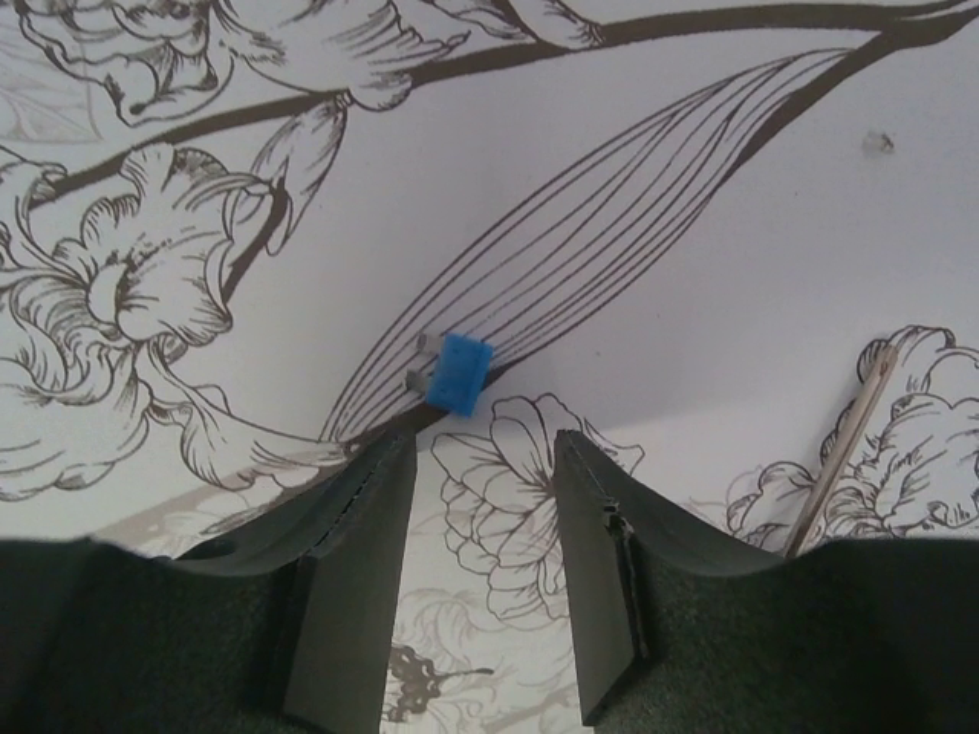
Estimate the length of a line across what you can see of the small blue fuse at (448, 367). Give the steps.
Actual size ≈ 1.9 cm
Opposite edges: (436, 406), (459, 335)
Size in the image = sqrt((459 - 436)^2 + (406 - 335)^2) = 75 px
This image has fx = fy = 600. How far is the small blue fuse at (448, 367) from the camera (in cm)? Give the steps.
Distance = focal length * actual size / size in the image = 600 * 1.9 / 75 = 15.2 cm
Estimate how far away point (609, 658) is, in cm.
8.5
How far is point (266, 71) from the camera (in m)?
0.137
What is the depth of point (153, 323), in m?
0.143
